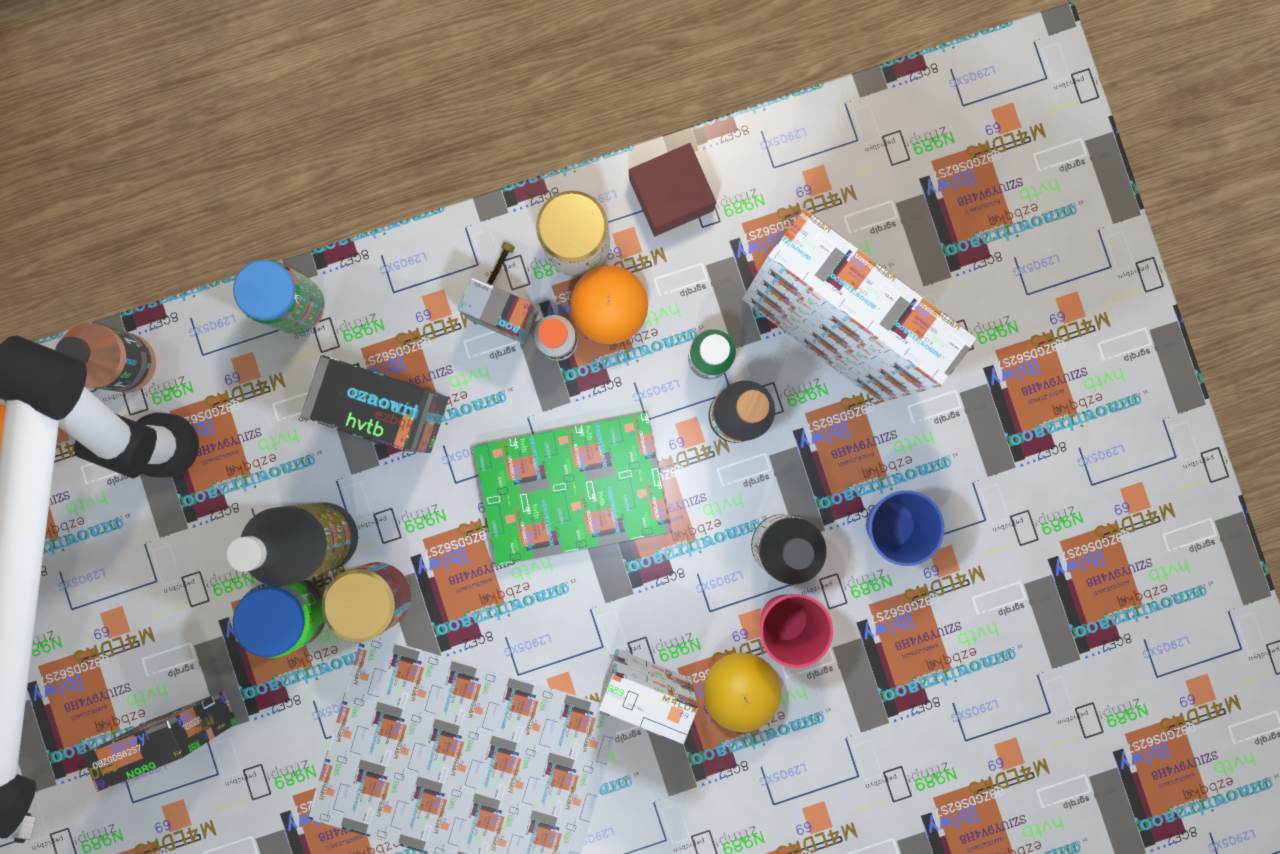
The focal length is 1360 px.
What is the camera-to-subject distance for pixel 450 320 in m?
1.50

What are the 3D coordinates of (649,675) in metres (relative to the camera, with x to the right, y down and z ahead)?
(0.010, 0.253, 1.388)

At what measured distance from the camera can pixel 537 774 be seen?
58.50 inches

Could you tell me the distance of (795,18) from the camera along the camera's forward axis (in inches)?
84.87

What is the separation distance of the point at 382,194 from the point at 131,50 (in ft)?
1.51

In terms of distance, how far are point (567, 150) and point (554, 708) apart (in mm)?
995

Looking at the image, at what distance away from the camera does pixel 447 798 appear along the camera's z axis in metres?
1.49

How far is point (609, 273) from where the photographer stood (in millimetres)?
1435

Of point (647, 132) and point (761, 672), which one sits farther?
point (647, 132)

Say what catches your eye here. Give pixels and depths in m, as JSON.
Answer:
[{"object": "box", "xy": [498, 310], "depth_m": 1.401}]

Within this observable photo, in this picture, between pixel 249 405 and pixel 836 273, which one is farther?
pixel 249 405

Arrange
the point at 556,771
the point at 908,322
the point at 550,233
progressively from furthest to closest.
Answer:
the point at 556,771 → the point at 550,233 → the point at 908,322

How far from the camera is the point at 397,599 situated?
140.5cm

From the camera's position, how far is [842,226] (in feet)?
4.93

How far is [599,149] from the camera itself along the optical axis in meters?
2.15

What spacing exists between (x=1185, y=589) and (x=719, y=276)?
615 millimetres

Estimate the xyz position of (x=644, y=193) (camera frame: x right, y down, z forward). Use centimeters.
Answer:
(0.5, -24.9, 145.2)

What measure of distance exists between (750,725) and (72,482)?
783 mm
